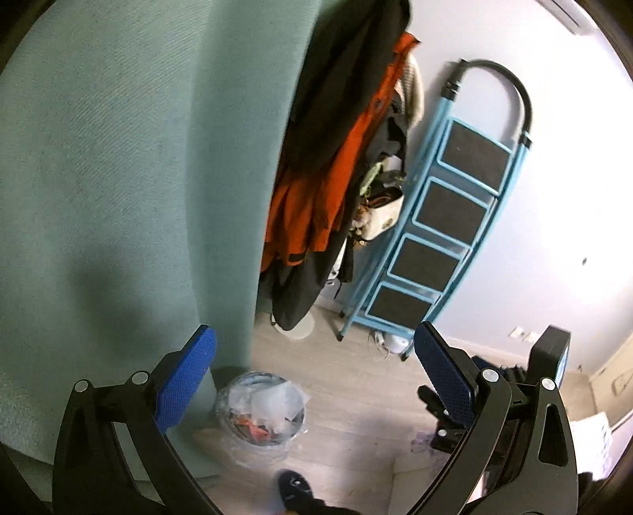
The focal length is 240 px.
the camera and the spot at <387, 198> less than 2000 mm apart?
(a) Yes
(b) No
a

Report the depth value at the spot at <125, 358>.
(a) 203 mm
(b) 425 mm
a

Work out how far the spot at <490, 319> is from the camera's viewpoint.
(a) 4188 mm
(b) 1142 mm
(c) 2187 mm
b

